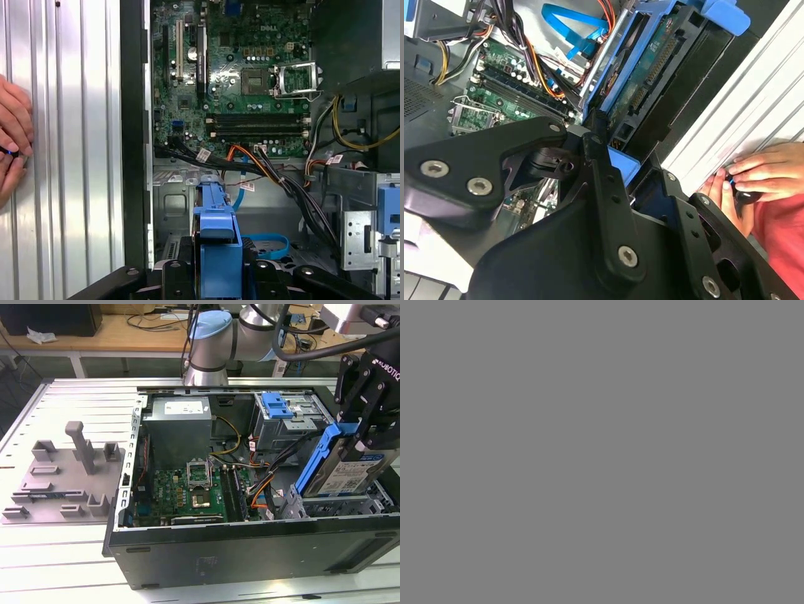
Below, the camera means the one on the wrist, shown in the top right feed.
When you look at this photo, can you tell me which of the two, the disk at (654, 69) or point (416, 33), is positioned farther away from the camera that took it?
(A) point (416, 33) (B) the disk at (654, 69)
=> A
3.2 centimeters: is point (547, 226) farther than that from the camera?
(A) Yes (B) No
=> A
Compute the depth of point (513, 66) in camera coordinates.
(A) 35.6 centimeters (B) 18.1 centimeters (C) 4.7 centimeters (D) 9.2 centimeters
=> A
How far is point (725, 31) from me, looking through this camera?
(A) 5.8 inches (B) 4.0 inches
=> B
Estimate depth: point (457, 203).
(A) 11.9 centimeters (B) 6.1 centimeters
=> B
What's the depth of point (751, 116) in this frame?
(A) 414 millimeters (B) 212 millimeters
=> A
